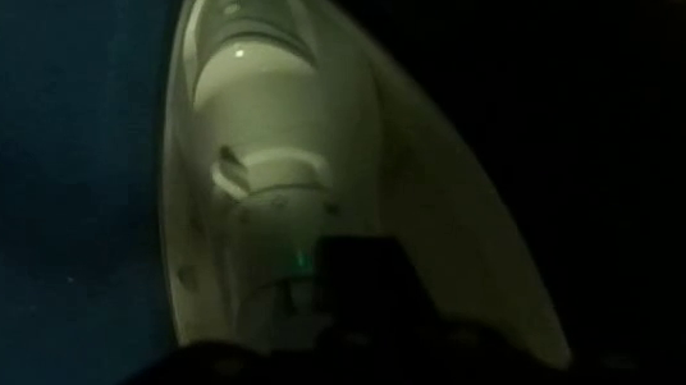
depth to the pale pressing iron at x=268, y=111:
21 cm.
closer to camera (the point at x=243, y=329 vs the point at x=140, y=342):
The point at x=243, y=329.
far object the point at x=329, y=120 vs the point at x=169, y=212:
The point at x=169, y=212.
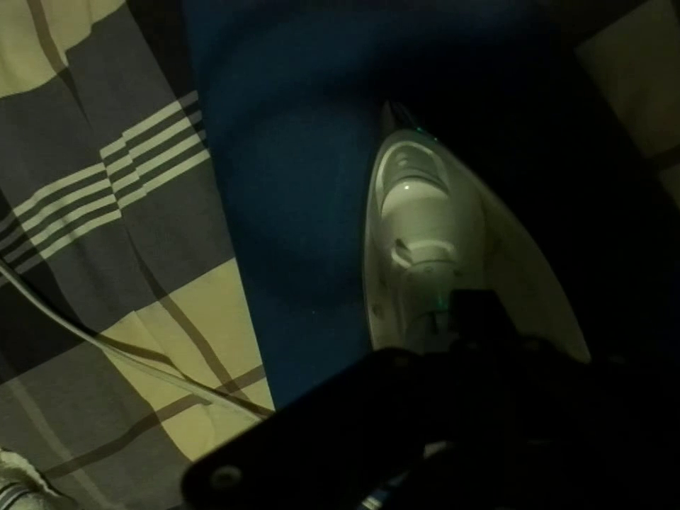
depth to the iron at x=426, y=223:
21 cm.
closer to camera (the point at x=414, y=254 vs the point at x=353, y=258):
The point at x=414, y=254.
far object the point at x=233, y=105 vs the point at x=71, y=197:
The point at x=71, y=197.
